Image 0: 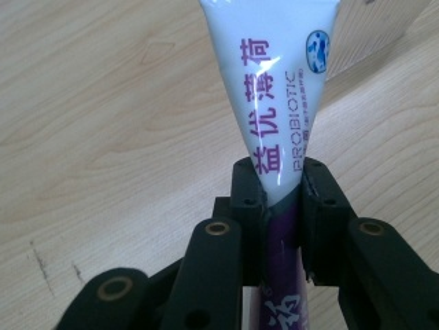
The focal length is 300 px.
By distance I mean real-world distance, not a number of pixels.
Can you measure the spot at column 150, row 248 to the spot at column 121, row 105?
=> 11.2 centimetres
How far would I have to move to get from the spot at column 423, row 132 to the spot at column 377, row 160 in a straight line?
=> 4.0 centimetres
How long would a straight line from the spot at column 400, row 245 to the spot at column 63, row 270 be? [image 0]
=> 22.4 centimetres
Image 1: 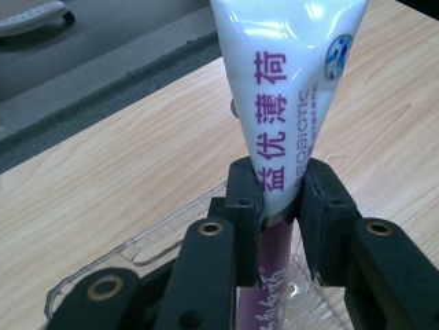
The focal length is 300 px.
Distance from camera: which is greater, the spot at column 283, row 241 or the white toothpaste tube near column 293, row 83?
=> the spot at column 283, row 241
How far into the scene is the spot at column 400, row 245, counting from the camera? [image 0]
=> 6.2 centimetres
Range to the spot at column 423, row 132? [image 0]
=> 20.5 centimetres
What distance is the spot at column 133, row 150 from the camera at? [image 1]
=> 28.8 centimetres
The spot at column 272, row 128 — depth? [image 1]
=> 7.9 centimetres
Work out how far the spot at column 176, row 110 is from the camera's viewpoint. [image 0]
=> 23.5 centimetres
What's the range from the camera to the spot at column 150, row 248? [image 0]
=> 21.5 centimetres
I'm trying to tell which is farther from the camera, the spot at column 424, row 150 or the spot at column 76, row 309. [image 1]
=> the spot at column 424, row 150
